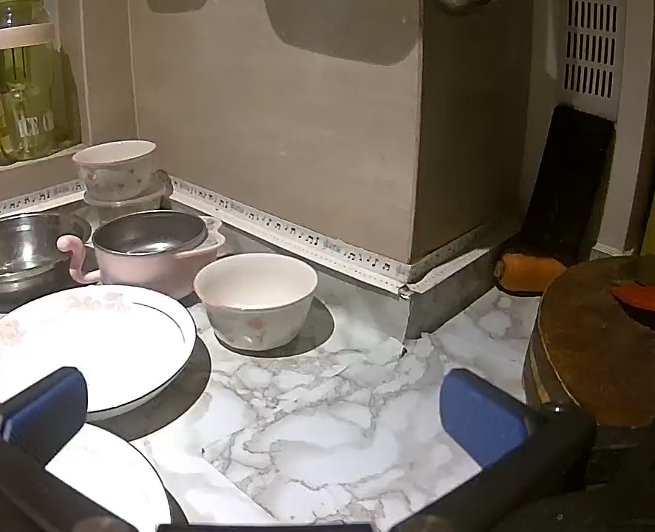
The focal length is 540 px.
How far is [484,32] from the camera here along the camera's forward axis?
0.481 m

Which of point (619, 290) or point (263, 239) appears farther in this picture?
point (263, 239)

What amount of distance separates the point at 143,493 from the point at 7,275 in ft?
1.088

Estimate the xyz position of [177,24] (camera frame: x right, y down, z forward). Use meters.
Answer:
(-0.182, -0.302, 0.623)

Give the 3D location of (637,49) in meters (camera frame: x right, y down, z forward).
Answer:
(0.340, -0.224, 0.491)

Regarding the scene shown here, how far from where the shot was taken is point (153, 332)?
0.500 meters

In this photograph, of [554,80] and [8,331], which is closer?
[8,331]

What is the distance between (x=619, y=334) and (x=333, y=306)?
0.926 ft

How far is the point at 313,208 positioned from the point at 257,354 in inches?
6.38

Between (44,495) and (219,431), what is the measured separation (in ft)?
1.183

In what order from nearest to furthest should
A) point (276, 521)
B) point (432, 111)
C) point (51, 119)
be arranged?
point (276, 521) < point (432, 111) < point (51, 119)

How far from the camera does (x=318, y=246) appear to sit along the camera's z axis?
571 millimetres

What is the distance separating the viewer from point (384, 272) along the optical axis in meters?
0.520

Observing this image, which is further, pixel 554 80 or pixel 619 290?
pixel 554 80

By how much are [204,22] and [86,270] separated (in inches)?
12.50

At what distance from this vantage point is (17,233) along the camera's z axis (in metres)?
0.625

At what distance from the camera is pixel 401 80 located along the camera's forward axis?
439mm

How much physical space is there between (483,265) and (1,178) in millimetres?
615

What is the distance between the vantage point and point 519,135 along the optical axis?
1.969 feet

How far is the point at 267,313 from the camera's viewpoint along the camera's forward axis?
46.2 cm

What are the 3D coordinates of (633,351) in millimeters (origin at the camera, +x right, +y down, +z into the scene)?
(250, 70, 394)

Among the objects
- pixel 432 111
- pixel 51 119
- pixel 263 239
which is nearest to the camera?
pixel 432 111

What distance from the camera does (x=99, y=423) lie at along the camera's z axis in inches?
15.67
